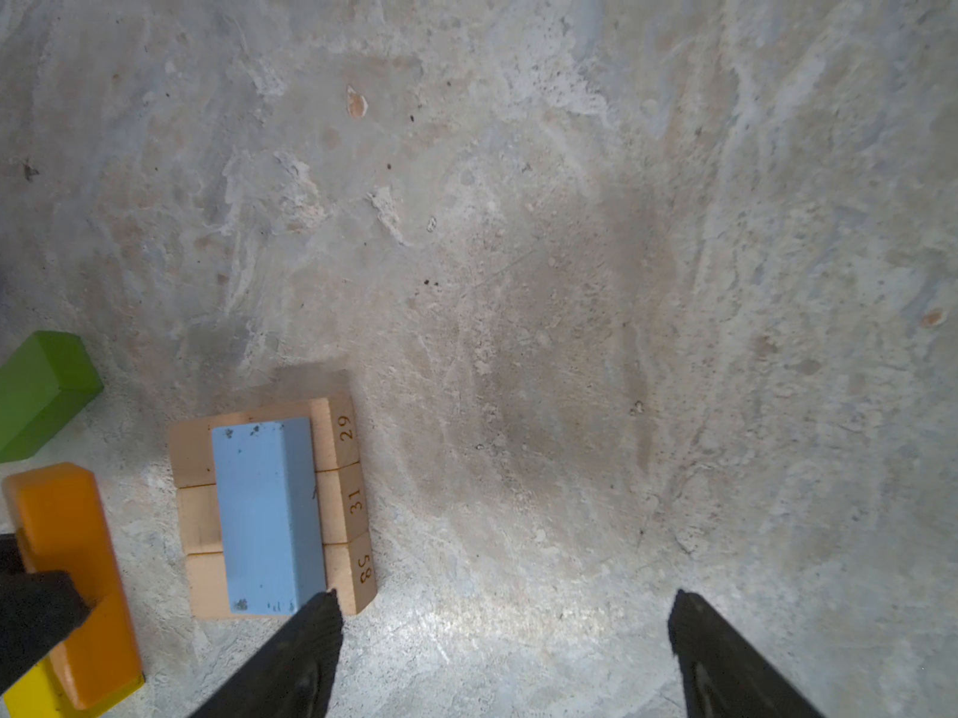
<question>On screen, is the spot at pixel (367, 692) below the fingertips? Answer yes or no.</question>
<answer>yes</answer>
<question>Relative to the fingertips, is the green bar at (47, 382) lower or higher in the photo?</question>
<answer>higher</answer>
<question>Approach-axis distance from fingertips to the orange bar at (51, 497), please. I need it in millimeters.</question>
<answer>36 mm</answer>
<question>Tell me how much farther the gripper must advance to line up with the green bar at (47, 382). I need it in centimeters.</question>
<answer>9.7 cm</answer>
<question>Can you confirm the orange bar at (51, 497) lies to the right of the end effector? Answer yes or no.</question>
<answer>no</answer>
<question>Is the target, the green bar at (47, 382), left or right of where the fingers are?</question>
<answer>left</answer>
